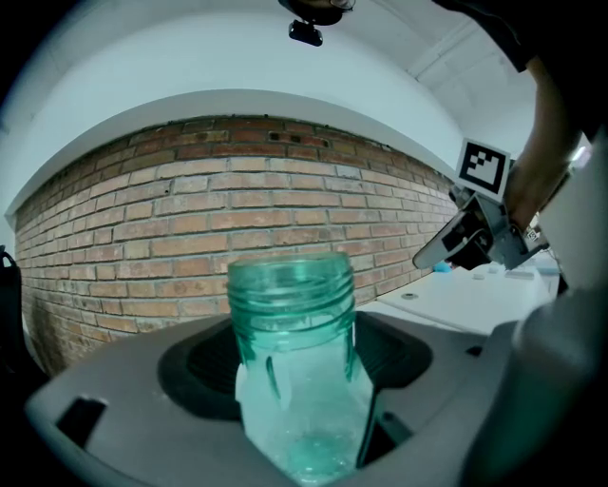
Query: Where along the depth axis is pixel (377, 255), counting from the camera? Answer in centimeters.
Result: 53.2 cm
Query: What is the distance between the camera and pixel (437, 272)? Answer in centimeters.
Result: 66.0 cm
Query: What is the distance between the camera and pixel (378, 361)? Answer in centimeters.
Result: 5.7 cm
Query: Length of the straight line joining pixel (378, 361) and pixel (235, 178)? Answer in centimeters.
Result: 47.7 cm
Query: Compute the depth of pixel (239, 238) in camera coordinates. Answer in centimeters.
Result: 37.8 cm
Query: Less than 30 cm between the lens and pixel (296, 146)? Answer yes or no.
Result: No
